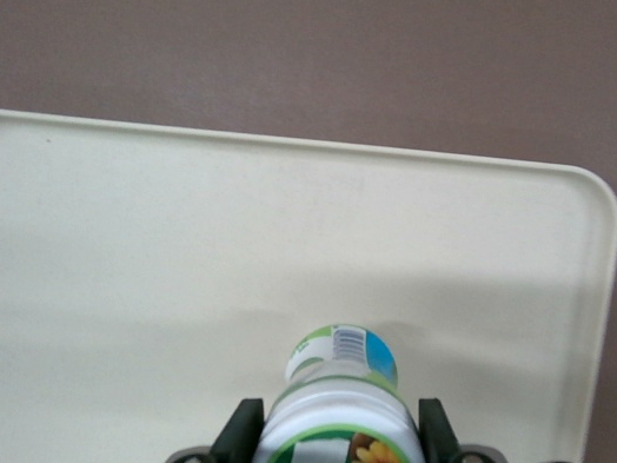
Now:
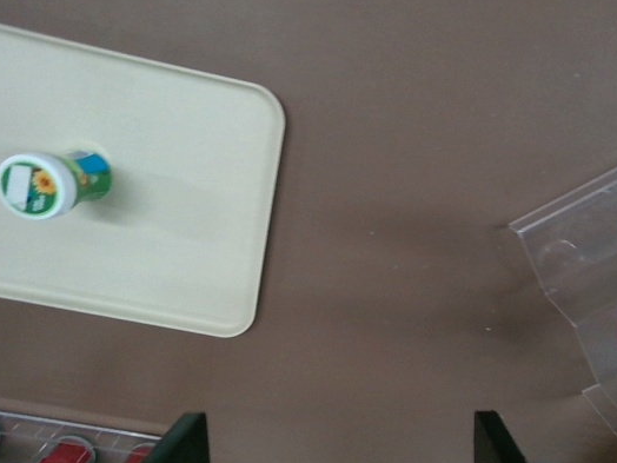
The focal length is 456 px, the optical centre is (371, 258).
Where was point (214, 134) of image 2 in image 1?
[495, 258]
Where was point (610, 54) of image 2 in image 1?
out of view
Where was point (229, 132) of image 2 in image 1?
[518, 251]
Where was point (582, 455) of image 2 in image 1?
out of view
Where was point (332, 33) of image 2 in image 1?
out of view
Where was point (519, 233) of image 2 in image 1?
out of view
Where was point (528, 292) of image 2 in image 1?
out of view
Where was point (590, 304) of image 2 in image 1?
out of view
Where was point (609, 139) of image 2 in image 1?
out of view
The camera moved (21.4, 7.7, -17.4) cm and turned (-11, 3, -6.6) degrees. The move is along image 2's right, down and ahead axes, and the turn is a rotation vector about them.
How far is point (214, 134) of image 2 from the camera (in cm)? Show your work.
Match in image 1: (495, 258)
Lens distortion: small
With the camera's turn undone = (495, 258) rotated by (11, -3, 6.6) degrees = (476, 183)
Shift in x = 476 − 214 = 262 px
Pixels from centre = 476 − 371 = 105 px
Depth = (focal length × move right − pixels from centre × move ahead) / shift = (456 × 21.4 − 105 × (-17.4)) / 262 = (9758.4 − (-1827)) / 262 = 11585.4 / 262 = 44.2 cm
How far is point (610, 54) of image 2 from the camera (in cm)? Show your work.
Match in image 1: out of view, so can't triangulate
Depth ≈ 43.1 cm
